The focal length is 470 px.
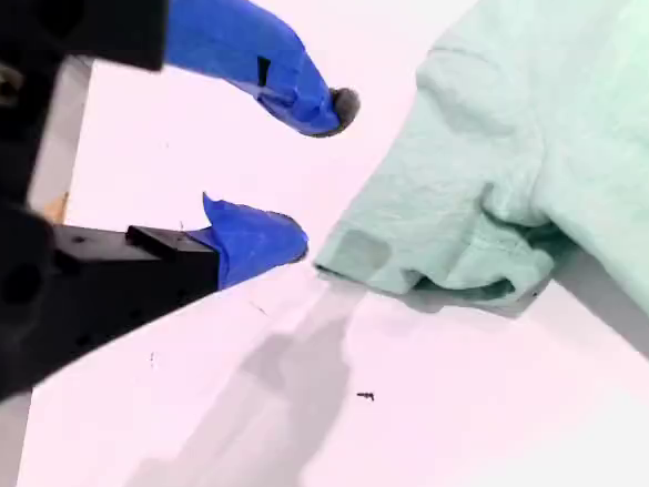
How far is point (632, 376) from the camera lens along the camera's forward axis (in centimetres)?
11.1

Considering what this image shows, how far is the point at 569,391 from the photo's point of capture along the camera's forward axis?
0.12 meters

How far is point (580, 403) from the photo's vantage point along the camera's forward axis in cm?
11.4

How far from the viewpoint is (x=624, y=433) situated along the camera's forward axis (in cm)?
10.6

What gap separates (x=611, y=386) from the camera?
112 millimetres

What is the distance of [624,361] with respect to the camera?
0.11 meters

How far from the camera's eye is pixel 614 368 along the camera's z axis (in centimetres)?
11.4

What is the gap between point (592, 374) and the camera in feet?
0.38
